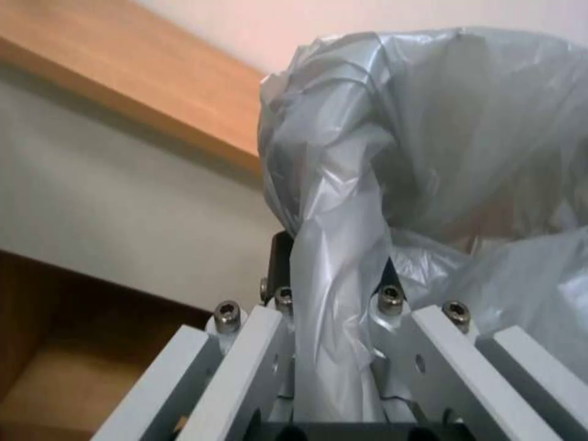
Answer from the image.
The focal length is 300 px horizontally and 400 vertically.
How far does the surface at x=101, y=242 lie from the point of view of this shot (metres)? About 0.291 m.
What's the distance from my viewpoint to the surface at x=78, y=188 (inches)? About 10.5 in.
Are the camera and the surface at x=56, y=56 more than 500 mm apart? No.
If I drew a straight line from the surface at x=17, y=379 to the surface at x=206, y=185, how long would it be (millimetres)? About 406 mm.
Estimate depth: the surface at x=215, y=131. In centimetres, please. About 24.8 cm.
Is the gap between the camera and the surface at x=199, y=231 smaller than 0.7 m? Yes.
